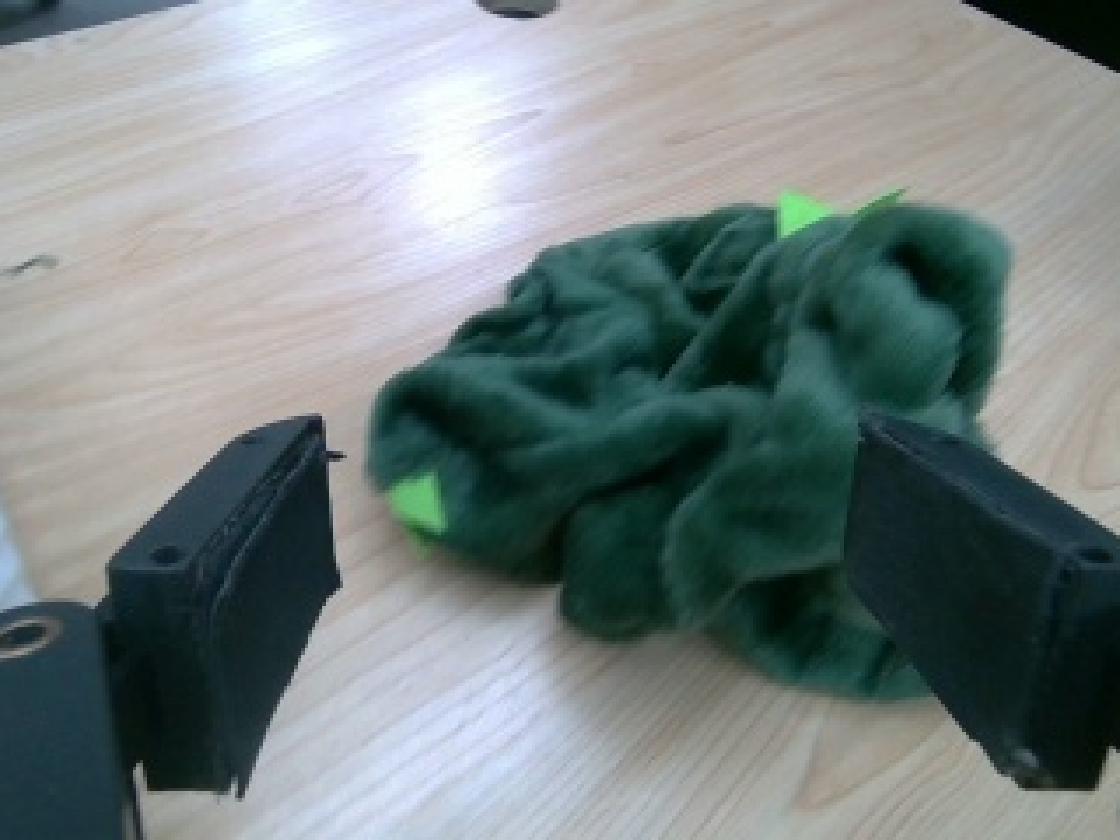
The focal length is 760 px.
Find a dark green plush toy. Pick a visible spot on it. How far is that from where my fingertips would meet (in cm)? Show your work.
Where the fingertips would meet: pixel (576, 470), depth ~ 11.4 cm
Dark green plush toy: pixel (610, 446), depth ~ 19.3 cm
Forward = object depth - fingertip depth = 19.3 - 11.4 = 7.9 cm
Right of the fingertips ~ 1.6 cm
Down from the fingertips ~ -0.1 cm
Total distance = sqrt(forward**2 + right**2 + down**2) = sqrt(7.9**2 + 1.6**2 + (-0.1)**2) = 8.1 cm
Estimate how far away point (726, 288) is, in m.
0.228
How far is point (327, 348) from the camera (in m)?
0.269
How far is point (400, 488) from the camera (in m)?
0.211
